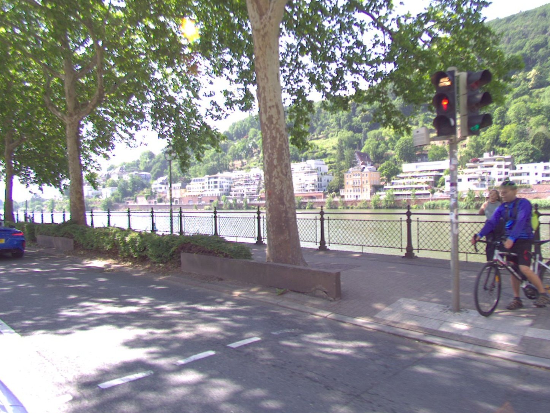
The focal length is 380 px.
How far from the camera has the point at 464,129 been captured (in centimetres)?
491

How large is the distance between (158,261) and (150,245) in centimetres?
49

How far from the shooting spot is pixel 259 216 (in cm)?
1315

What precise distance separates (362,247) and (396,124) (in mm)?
3554

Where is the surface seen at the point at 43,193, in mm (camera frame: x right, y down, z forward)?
(-24030, -1311, 41141)

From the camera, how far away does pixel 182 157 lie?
20.3 meters

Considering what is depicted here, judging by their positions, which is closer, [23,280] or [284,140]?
[284,140]

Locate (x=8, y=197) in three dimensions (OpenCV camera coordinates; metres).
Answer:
(-16.61, -0.54, 24.89)

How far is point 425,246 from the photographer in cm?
891

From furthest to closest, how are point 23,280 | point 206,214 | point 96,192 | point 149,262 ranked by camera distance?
point 96,192 > point 206,214 > point 149,262 > point 23,280

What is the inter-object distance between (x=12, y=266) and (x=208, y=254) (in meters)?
6.70

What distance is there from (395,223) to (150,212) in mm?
12624

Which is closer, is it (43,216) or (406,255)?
(406,255)

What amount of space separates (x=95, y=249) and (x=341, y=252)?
7.86 metres

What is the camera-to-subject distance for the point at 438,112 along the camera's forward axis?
4.88m

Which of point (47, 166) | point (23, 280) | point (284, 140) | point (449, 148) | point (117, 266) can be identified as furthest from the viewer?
point (47, 166)

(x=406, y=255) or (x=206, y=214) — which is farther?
(x=206, y=214)

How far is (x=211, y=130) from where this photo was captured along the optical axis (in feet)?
61.8

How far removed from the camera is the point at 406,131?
419 inches

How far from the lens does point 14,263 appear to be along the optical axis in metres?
12.2

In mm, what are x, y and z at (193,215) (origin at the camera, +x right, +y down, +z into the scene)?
(-3354, 340, 15975)

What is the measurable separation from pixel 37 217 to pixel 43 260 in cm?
2193

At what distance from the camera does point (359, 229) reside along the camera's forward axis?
1032 cm
